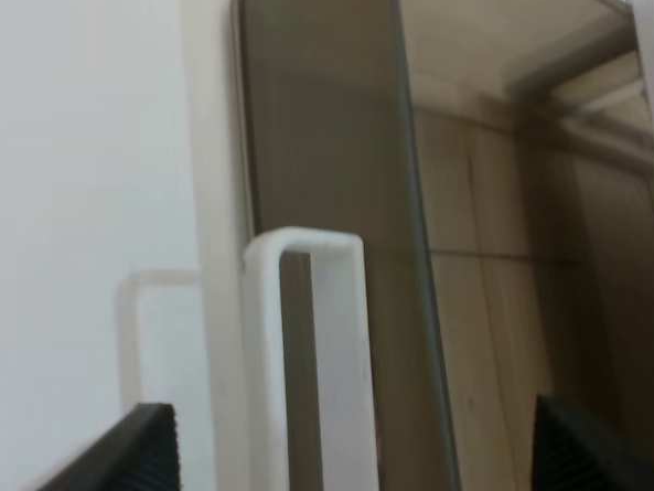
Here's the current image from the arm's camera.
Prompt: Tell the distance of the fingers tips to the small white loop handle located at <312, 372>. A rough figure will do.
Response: Close to 15 centimetres.

